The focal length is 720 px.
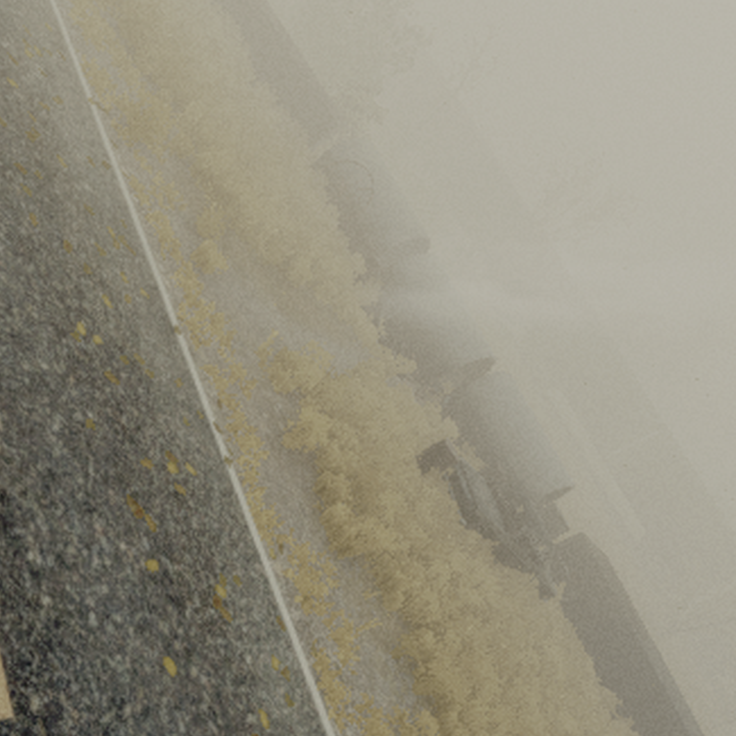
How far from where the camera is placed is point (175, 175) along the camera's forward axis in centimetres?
1202

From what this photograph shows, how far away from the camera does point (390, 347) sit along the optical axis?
19.3 meters

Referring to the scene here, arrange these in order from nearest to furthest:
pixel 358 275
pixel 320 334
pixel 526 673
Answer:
pixel 526 673 < pixel 320 334 < pixel 358 275

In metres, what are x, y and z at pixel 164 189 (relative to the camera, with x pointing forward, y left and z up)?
(11.09, 3.10, 2.63)

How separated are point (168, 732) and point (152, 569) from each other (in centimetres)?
128

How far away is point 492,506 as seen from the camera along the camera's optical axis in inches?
603

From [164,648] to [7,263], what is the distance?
3.51 meters

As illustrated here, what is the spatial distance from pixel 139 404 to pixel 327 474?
357 centimetres

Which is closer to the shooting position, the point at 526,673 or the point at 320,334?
the point at 526,673

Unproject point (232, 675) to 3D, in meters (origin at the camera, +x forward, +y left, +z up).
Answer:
(5.46, 1.09, -2.49)

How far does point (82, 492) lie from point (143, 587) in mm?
854

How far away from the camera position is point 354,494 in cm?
1016

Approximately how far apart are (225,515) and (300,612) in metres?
1.46

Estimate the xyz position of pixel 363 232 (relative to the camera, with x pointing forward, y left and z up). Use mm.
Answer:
(21548, 259, 3686)

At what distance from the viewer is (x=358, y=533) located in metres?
9.68

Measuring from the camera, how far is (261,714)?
5.49m

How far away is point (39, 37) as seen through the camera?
971 centimetres

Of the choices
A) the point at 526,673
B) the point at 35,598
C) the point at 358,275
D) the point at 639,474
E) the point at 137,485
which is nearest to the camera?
the point at 35,598

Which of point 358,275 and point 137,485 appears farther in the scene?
point 358,275

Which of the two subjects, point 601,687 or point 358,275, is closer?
point 601,687
